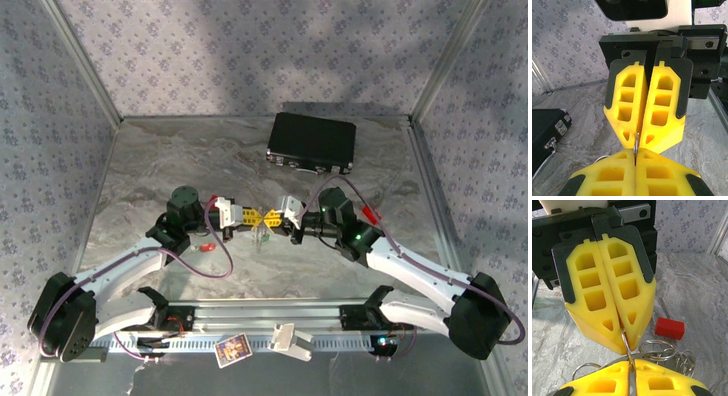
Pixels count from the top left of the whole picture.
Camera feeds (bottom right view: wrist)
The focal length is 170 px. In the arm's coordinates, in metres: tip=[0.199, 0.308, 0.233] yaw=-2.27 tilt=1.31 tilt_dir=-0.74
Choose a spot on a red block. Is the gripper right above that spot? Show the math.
Red block: at (669, 327)
Spot straight below the gripper: (632, 368)
Gap right in the image ≈ 0.110 m
Gap up in the image ≈ 0.198 m
Image right, in the arm's axes = (cos(yaw), sin(yaw)) = (cos(-2.27), sin(-2.27)) = (-0.644, -0.765)
Image up, in the arm's axes = (-sin(yaw), cos(yaw)) = (0.765, -0.644)
Move = gap right · image right + gap up · image up = 0.110 · (-0.644, -0.765) + 0.198 · (0.765, -0.644) = (0.081, -0.212) m
New position = tip + move = (0.199, 0.308) + (0.081, -0.212) = (0.280, 0.096) m
Distance to move = √(0.081² + (-0.212)²) = 0.227 m
Lined up (within 0.02 m)? 0.227 ≥ 0.02, so no
